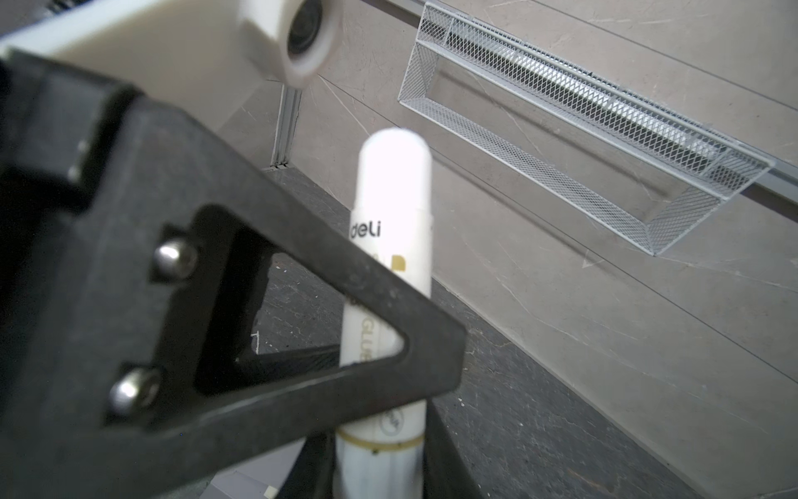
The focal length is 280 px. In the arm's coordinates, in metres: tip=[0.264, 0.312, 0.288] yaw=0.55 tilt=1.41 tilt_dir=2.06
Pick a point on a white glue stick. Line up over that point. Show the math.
White glue stick: pixel (380, 442)
Spot straight below the gripper: (378, 409)
Gap right in the image ≈ -0.009 m
Gap up in the image ≈ -0.019 m
Image right, in the arm's axes = (cos(yaw), sin(yaw)) = (cos(0.55), sin(0.55)) = (0.853, 0.523)
Image up, in the arm's axes = (-sin(yaw), cos(yaw)) = (-0.523, 0.853)
Move = gap right × image right + gap up × image up = -0.009 × (0.853, 0.523) + (-0.019) × (-0.523, 0.853) = (0.002, -0.021) m
Target = tip + move = (0.264, 0.312) + (0.002, -0.021) = (0.266, 0.291) m
Length of the move = √(0.002² + (-0.021)²) = 0.021 m
Lined up already (within 0.02 m)? 0.021 ≥ 0.02, so no
